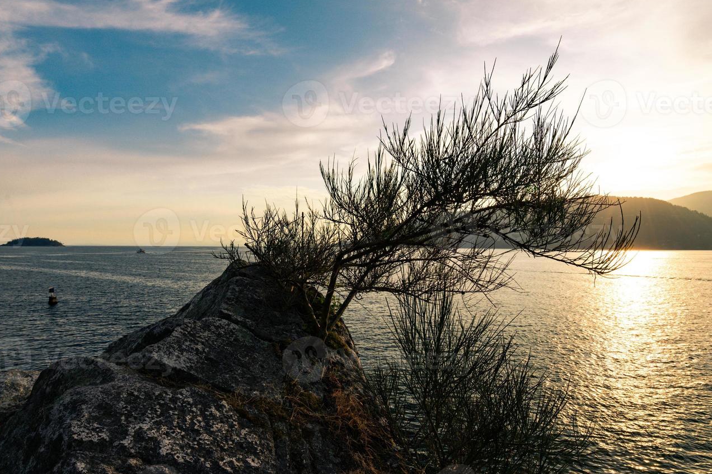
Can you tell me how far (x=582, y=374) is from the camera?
24.5 meters

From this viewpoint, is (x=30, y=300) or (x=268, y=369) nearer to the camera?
(x=268, y=369)

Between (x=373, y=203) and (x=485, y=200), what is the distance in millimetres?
2617

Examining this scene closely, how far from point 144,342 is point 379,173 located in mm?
6885

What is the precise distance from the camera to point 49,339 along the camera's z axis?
2892cm

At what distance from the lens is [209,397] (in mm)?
6947

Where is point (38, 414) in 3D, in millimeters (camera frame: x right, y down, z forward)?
(-5356, 2999, 6412)

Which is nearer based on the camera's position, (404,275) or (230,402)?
(230,402)

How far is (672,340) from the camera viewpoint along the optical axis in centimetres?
3495

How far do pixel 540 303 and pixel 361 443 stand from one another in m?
48.1

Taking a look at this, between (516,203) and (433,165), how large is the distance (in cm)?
198

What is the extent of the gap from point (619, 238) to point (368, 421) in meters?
6.56

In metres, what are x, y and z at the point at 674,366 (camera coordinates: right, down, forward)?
(21.78, 8.95, 27.48)

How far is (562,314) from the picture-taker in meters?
43.8

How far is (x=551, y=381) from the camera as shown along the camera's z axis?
2217 centimetres

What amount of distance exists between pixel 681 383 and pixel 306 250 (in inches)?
1022

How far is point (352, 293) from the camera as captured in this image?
10949 millimetres

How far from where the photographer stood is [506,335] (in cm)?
3191

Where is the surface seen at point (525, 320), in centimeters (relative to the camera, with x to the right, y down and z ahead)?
(1653, 814, 3878)

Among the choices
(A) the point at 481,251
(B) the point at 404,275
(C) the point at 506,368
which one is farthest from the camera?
(B) the point at 404,275

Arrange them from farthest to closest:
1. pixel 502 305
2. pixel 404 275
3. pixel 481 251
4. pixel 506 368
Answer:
pixel 502 305, pixel 404 275, pixel 481 251, pixel 506 368

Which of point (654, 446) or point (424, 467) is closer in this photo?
point (424, 467)

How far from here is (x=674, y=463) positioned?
48.6ft
